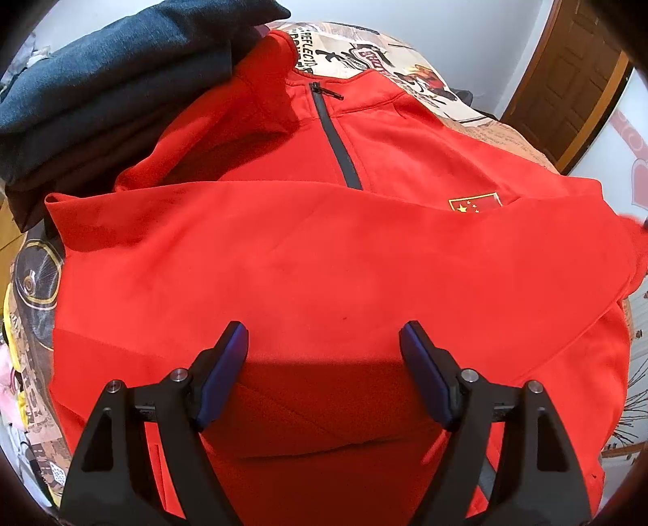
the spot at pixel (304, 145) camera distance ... 19 cm
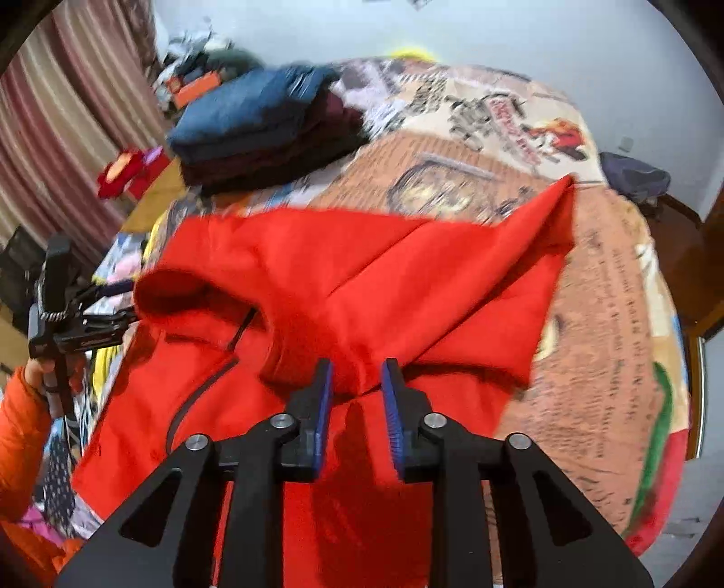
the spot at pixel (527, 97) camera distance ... 43 cm
